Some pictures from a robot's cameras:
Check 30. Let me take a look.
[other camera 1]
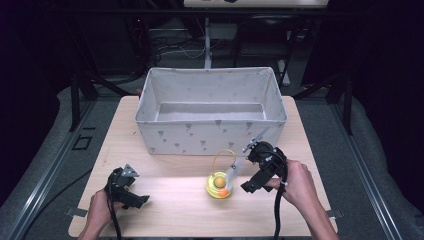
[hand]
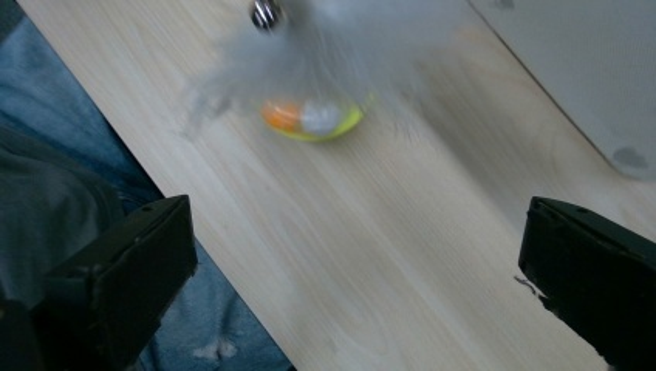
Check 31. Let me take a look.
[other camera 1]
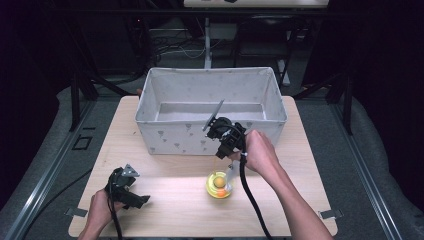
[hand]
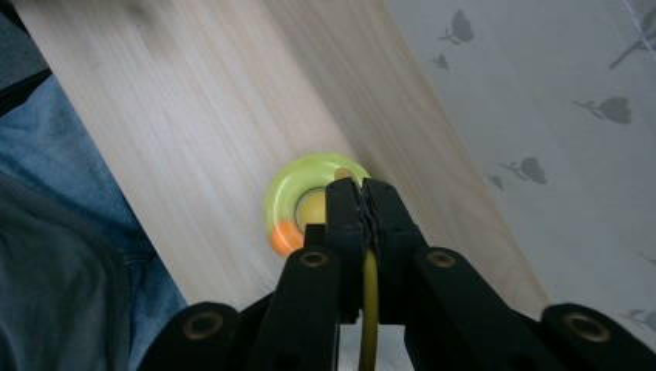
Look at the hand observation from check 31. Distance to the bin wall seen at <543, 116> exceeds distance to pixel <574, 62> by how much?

3.2 centimetres.

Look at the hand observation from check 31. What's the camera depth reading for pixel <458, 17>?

19.3 centimetres.

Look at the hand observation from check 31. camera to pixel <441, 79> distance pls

25.2 centimetres.

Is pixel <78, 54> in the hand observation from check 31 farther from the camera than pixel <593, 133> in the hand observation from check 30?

Yes.

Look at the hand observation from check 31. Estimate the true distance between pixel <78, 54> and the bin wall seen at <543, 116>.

35.7 centimetres.

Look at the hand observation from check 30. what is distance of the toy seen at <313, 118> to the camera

24.6 centimetres.

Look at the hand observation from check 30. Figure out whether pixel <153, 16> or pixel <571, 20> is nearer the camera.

Pixel <571, 20>.

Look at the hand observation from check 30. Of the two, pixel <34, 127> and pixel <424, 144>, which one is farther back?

Pixel <34, 127>.

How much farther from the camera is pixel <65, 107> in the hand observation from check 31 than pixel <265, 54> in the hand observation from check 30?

4.5 centimetres.

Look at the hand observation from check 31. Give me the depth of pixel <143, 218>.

28.9 centimetres.

